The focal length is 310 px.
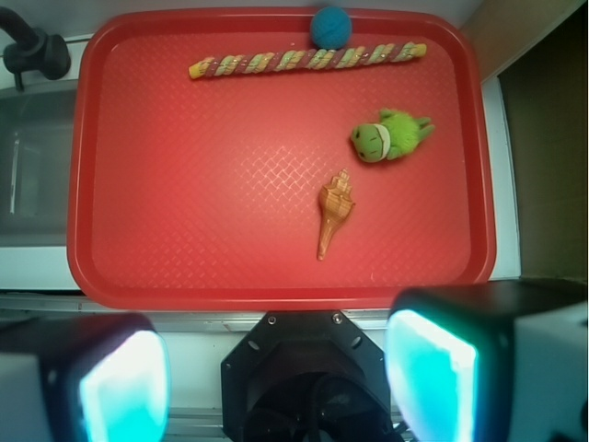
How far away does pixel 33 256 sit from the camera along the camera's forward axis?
0.29 metres

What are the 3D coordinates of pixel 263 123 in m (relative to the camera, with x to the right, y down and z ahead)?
(-0.016, -0.102, 0.304)

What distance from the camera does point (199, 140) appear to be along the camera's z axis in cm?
30.2

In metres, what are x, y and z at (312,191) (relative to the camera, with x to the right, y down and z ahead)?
(0.032, -0.033, 0.299)

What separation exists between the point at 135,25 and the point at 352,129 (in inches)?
10.04

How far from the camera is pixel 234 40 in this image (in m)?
0.31

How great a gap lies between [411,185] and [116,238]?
297 millimetres

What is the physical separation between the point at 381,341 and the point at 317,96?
251 mm

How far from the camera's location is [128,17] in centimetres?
30.3

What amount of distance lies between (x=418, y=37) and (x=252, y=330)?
1.148 feet

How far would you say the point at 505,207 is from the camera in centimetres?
30.8

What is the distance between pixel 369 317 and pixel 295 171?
15.8cm

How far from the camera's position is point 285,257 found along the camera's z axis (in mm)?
293

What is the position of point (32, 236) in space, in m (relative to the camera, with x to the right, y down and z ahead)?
(-0.253, 0.011, 0.294)

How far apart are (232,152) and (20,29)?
239 mm

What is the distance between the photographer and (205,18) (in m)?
0.30

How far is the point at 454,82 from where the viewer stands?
1.027ft

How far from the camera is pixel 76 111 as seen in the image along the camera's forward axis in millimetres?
294
